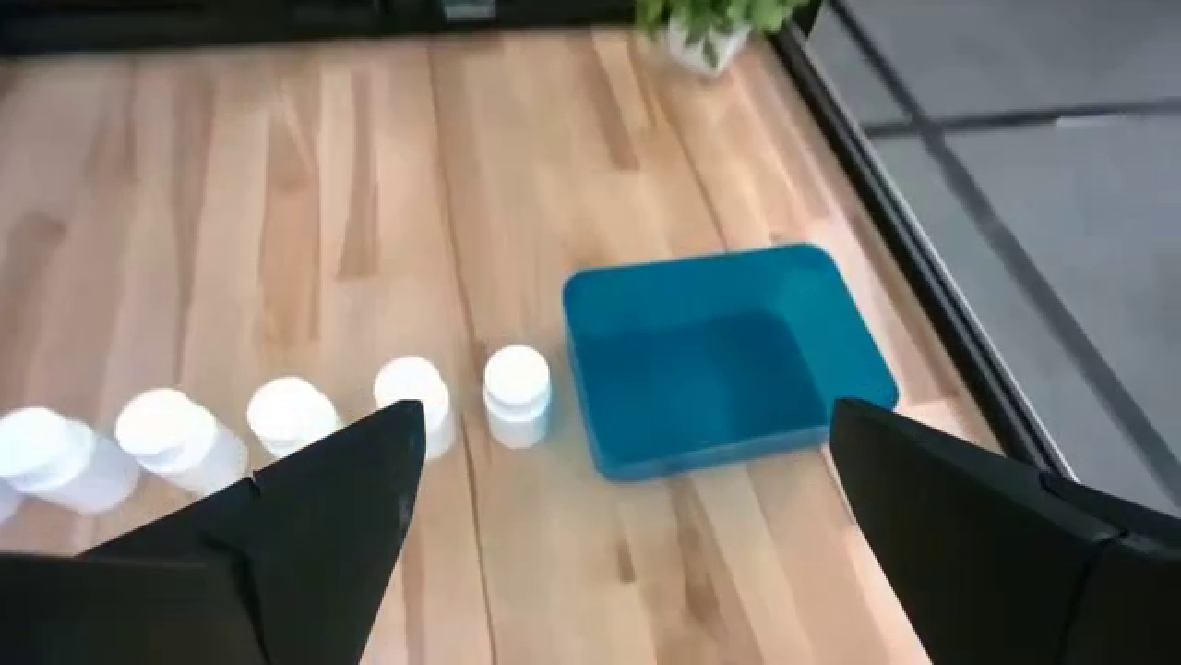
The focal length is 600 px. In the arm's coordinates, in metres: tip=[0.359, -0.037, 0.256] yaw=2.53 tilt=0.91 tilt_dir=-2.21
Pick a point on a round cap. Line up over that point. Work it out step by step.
Round cap: pixel (513, 370)
Going straight down, the gripper lands at: (586, 609)
Offset right in the image ≈ -0.045 m
Offset up in the image ≈ 0.114 m
Image right, in the arm's axes = (cos(yaw), sin(yaw)) = (cos(2.53), sin(2.53)) = (-0.819, 0.574)
Image up, in the arm's axes = (-sin(yaw), cos(yaw)) = (-0.574, -0.819)
Move = offset right × image right + offset up × image up = -0.045 × (-0.819, 0.574) + 0.114 × (-0.574, -0.819) = (-0.029, -0.119) m
New position = tip + move = (0.359, -0.037) + (-0.029, -0.119) = (0.330, -0.156) m
Length of the move = √((-0.029)² + (-0.119)²) = 0.122 m
Lined up before the move (within 0.02 m)? 0.122 ≥ 0.02, so no
